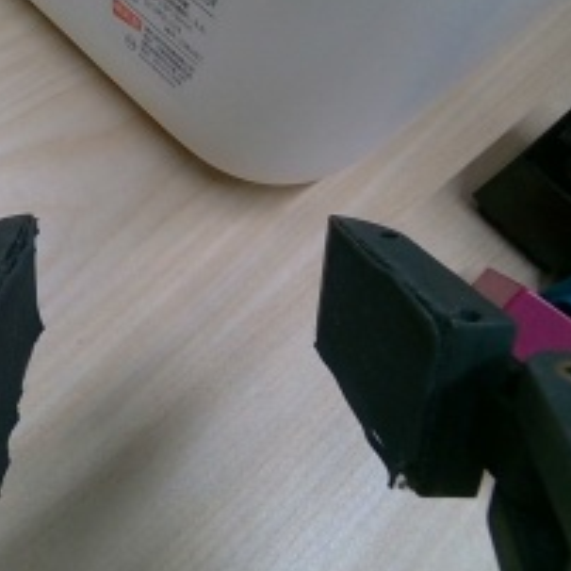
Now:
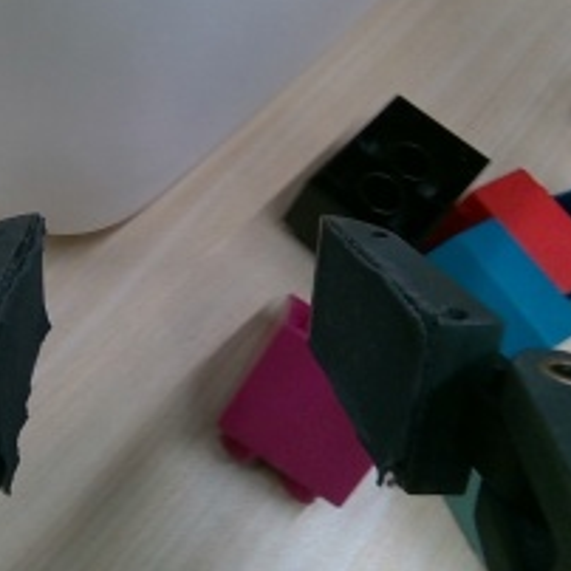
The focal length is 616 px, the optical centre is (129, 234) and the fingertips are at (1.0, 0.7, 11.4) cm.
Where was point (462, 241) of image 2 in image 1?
out of view
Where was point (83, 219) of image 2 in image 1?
[290, 170]
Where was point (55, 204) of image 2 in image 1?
[262, 152]
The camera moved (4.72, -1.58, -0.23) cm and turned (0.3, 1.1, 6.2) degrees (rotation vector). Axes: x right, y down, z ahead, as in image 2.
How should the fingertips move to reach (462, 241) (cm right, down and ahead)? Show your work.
Same point in image 1: out of view, so can't triangulate
Depth by eye ≈ 14.5 cm
Right of the camera = (x − centre x) × depth ÷ focal length = (462 − 129) × 14.5 ÷ 616 = 7.8 cm
Down from the camera = (y − centre y) × depth ÷ focal length = (241 − 234) × 14.5 ÷ 616 = 0.2 cm
Offset = (right, down, depth) − fingertips = (7.8, 0.2, 14.5) − (1.0, 0.7, 11.4) = (6.8, -0.5, 3.1) cm
Between the fingers? no
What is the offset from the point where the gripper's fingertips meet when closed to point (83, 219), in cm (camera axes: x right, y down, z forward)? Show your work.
Same point in image 1: (290, 170)
Lens distortion: small
With the camera's turn undone = (290, 170) rotated by (-0.3, -1.1, -6.2) degrees = (270, 157)
Parallax in x = 270 − 83 = 187 px
Pixels from centre = 270 − 129 = 141 px
Depth = (focal length × move right − pixels from centre × move ahead) ÷ parallax = (616 × 4.72 − 141 × (-0.23)) ÷ 187 = (2907.52 − (-32.43)) ÷ 187 = 2939.95 ÷ 187 = 15.7 cm
Right of the camera = (x − centre x) × depth ÷ focal length = (83 − 129) × 15.7 ÷ 616 = -1.2 cm
Down from the camera = (y − centre y) × depth ÷ focal length = (219 − 234) × 15.7 ÷ 616 = -0.4 cm
Offset = (right, down, depth) − fingertips = (-1.2, -0.4, 15.7) − (1.0, 0.7, 11.4) = (-2.2, -1.1, 4.3) cm
Between the fingers? no
